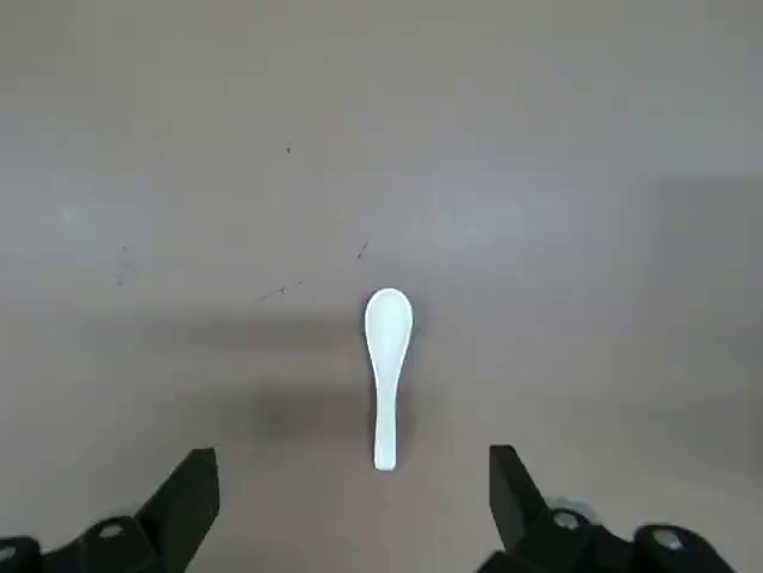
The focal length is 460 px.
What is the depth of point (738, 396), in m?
0.354
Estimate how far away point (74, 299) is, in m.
0.360
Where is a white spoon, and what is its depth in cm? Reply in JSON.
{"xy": [388, 310], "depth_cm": 34.1}
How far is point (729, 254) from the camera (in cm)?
35.1
